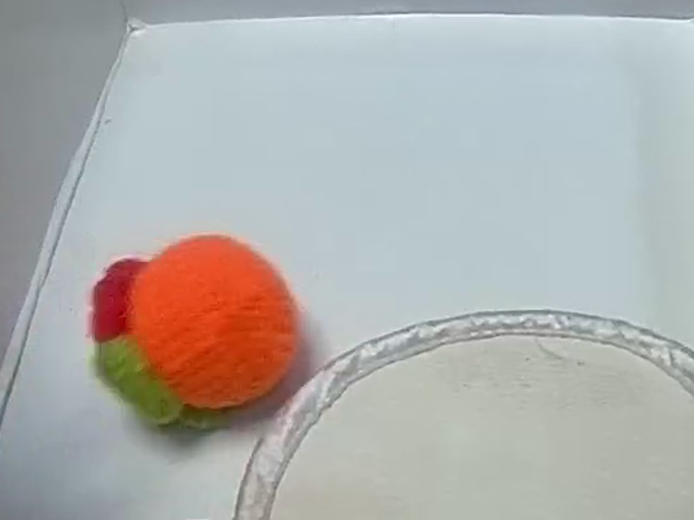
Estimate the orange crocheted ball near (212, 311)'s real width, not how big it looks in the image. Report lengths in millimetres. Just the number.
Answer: 38
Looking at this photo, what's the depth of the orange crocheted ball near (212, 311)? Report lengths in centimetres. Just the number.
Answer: 22.1
